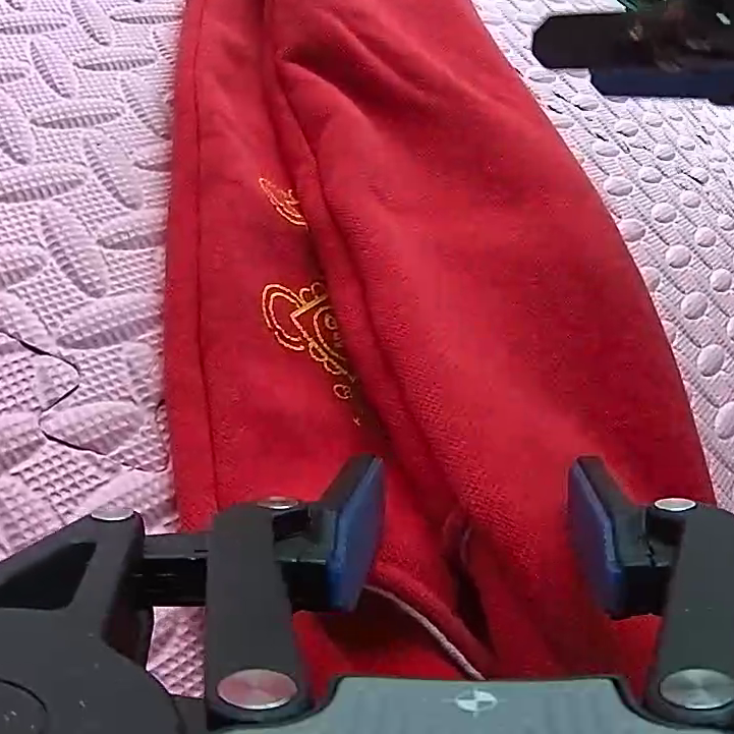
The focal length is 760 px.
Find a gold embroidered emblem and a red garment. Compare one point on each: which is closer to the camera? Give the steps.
Gold embroidered emblem: at (284, 204), depth ~ 22.8 cm
Red garment: at (398, 268), depth ~ 20.2 cm
Comparison: 20.2 < 22.8
Answer: red garment
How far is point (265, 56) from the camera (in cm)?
26.9
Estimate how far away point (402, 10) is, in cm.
30.2
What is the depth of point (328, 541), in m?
0.104
